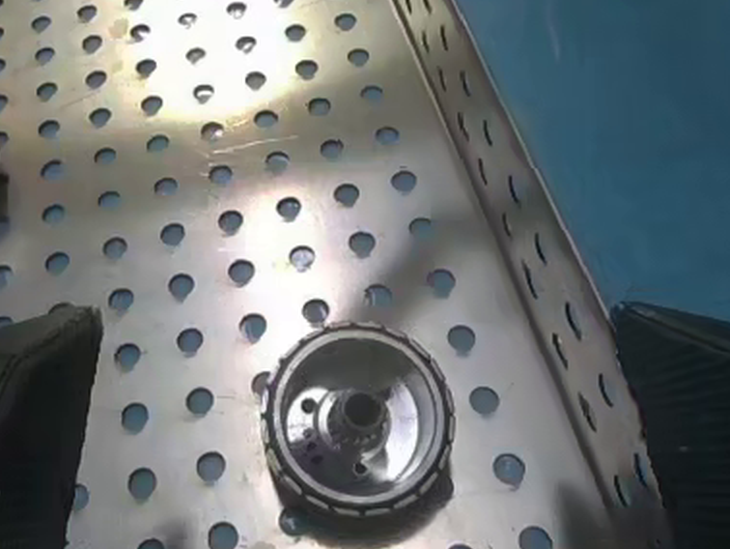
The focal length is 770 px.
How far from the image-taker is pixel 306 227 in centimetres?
18.3

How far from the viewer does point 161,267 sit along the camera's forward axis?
17.8 cm

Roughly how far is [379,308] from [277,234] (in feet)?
0.10

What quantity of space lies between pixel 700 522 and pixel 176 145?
0.15 metres

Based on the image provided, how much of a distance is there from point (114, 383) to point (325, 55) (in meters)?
0.11

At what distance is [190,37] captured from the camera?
0.22 m

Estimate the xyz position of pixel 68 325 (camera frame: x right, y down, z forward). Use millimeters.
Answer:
(-35, 6, 87)

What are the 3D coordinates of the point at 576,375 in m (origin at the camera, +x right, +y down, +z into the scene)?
(0.042, 0.020, 0.158)

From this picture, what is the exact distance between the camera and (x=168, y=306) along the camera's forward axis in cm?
17.3

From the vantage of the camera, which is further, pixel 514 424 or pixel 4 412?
pixel 514 424

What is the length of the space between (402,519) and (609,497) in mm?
39

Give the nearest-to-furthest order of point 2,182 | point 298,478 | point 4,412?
point 4,412 → point 298,478 → point 2,182

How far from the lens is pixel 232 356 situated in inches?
6.55

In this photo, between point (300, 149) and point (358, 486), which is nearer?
point (358, 486)

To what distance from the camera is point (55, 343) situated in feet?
0.27

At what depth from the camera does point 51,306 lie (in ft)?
0.57

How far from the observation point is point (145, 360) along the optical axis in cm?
16.6

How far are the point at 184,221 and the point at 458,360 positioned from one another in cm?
7.5

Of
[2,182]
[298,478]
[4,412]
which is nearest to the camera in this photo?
[4,412]

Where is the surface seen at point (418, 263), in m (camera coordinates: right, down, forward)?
(0.012, -0.002, 0.176)

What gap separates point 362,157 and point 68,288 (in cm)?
7.9

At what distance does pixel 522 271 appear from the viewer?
17.2 centimetres

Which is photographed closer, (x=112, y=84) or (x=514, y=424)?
(x=514, y=424)
